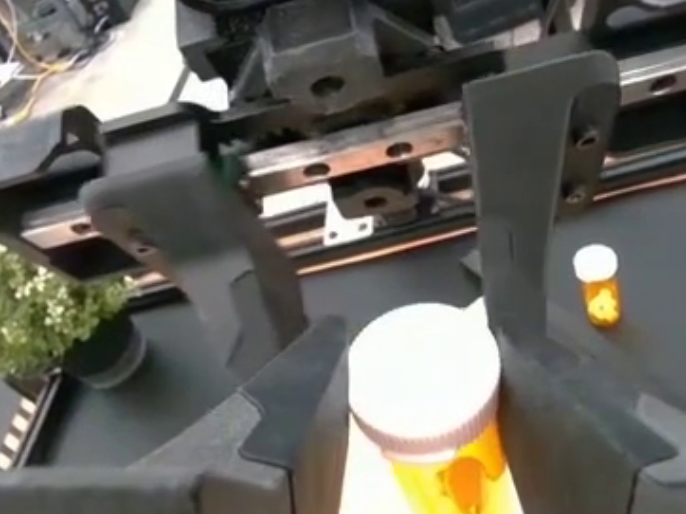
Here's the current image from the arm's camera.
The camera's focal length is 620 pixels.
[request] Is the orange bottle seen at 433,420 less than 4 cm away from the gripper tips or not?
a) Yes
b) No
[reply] a
